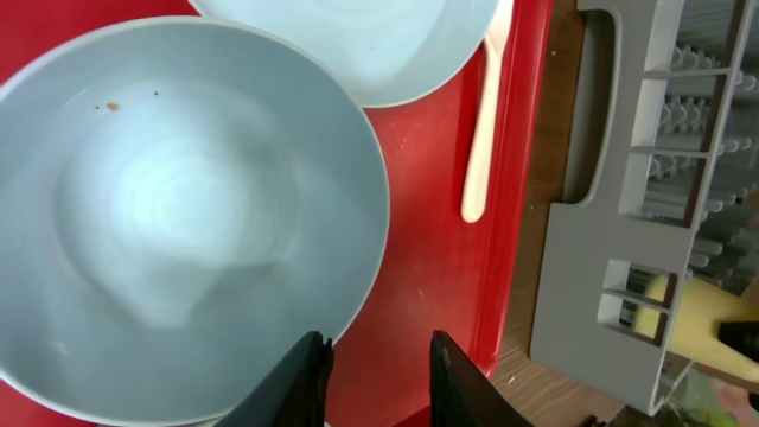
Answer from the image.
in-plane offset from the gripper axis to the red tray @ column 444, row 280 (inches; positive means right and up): 1.7, -3.2
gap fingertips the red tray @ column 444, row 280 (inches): 6.7
